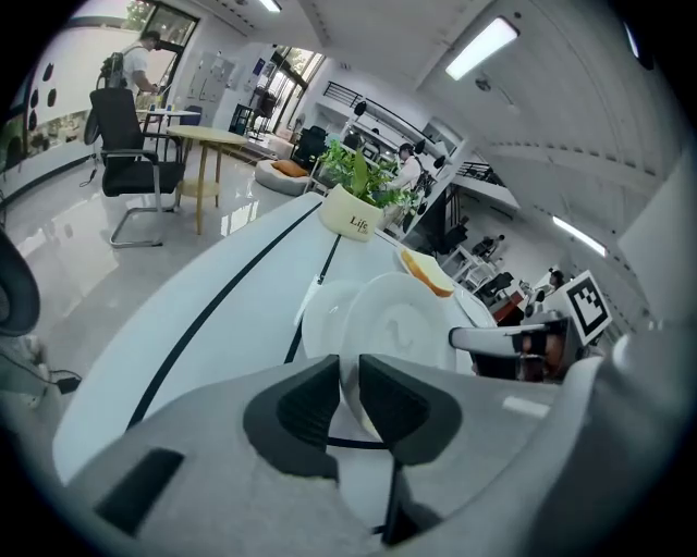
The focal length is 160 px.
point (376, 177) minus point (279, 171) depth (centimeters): -187.7
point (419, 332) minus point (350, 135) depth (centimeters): -214.6
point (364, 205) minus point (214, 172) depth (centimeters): -146.4
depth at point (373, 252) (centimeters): 33.1
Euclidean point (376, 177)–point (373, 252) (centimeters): 14.6
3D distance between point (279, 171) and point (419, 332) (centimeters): 278.3
